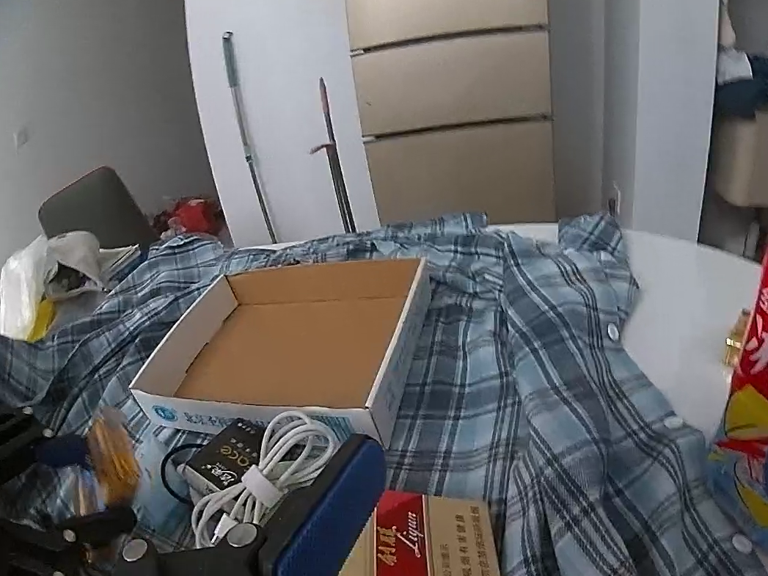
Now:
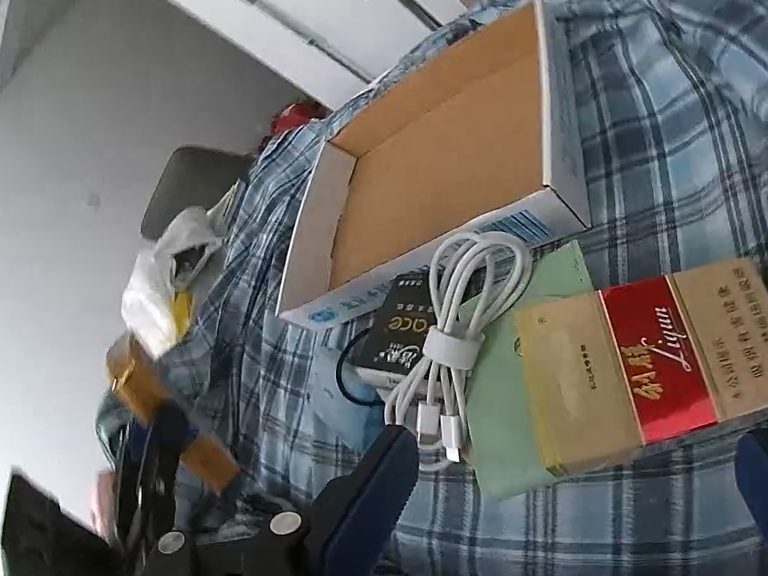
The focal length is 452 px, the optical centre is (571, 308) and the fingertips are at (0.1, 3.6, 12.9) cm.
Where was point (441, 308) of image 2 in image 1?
[264, 457]
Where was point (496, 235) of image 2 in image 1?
[320, 424]
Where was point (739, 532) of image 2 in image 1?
out of view
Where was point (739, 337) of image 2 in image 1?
[460, 548]
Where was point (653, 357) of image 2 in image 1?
[396, 540]
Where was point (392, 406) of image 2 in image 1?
[200, 510]
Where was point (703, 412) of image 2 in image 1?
out of view
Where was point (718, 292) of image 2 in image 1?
[455, 517]
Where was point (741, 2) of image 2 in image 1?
[554, 323]
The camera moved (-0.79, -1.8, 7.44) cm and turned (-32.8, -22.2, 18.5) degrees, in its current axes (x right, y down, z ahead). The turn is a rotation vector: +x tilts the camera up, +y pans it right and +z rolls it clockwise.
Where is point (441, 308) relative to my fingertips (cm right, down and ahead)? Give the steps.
Match in image 1: (264, 457)
Lens distortion: too large to triangulate
Depth ~ 19.2 cm
Right of the camera ~ -5.7 cm
Down from the camera ~ 0.0 cm
Offset = (right, down, depth) - fingertips = (-5.7, 0.0, 19.2) - (0.1, 3.6, 12.9) = (-5.8, -3.6, 6.3) cm
Is that point where the fingertips would close? no
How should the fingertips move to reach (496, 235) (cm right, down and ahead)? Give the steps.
Match in image 1: (320, 424)
Lens distortion: too large to triangulate
Depth ~ 18.6 cm
Right of the camera = (x - centre x) * depth / focal length = (496 - 571) * 18.6 / 452 = -3.1 cm
Down from the camera = (y - centre y) * depth / focal length = (235 - 308) * 18.6 / 452 = -3.0 cm
Offset = (right, down, depth) - fingertips = (-3.1, -3.0, 18.6) - (0.1, 3.6, 12.9) = (-3.2, -6.6, 5.7) cm
Is that point where the fingertips would close? no
